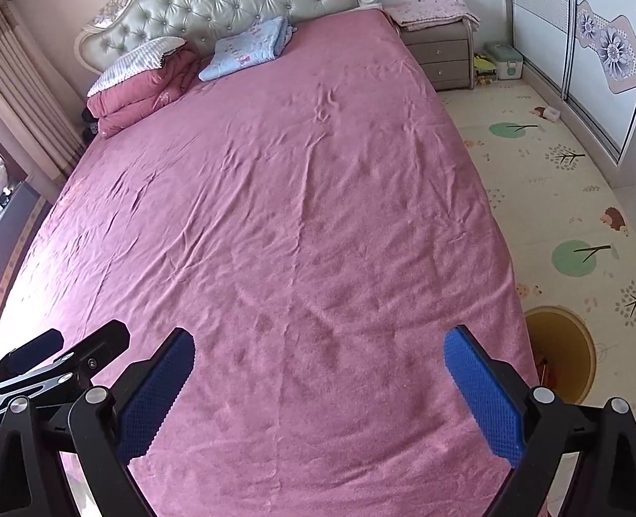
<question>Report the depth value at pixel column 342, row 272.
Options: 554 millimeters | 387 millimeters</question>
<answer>554 millimeters</answer>
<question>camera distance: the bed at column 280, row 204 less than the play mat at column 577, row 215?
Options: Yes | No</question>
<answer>Yes</answer>
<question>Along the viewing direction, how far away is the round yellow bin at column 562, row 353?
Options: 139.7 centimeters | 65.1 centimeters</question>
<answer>65.1 centimeters</answer>
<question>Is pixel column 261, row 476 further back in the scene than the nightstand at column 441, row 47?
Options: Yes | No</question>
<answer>No</answer>
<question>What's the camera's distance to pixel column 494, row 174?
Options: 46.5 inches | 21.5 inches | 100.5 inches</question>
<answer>46.5 inches</answer>
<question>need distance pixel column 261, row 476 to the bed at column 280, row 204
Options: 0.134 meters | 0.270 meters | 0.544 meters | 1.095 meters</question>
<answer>0.544 meters</answer>
